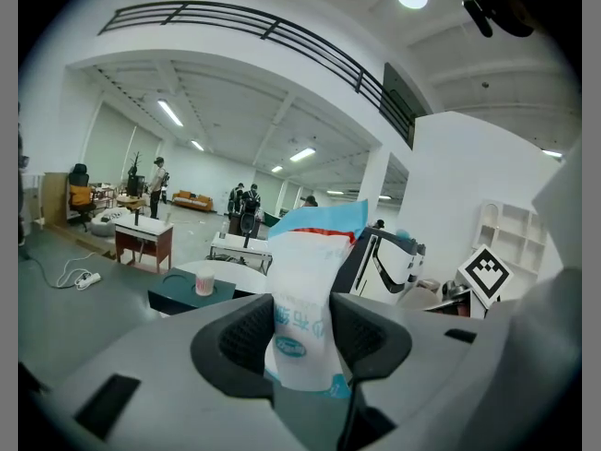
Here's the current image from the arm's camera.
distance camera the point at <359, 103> Approx. 5.1 feet
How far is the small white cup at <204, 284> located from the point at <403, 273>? Approx. 5.0 feet
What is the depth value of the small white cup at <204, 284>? Approx. 1.2 feet
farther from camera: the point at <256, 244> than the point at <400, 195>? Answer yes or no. No
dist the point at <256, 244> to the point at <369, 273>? Approx. 4.4 feet
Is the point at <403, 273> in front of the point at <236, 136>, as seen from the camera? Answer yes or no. Yes
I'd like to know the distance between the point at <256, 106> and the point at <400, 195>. Approx. 17.1 feet
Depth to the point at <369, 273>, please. Approx. 4.1 feet
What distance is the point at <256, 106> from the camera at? Approx. 7.1 feet
